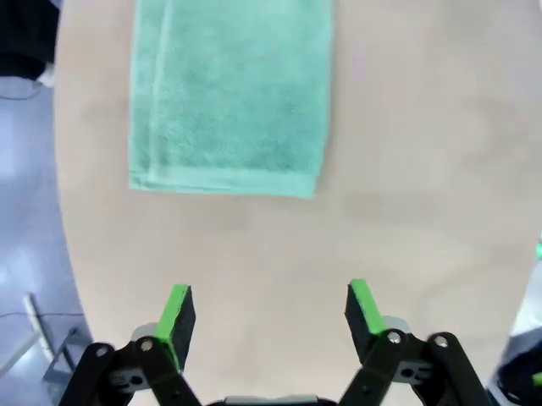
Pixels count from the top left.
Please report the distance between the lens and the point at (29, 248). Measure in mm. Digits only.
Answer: 1292
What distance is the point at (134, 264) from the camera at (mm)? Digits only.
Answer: 310
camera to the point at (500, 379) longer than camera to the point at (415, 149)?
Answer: yes
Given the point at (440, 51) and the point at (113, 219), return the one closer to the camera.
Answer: point at (440, 51)
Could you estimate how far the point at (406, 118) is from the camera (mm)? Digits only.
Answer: 267
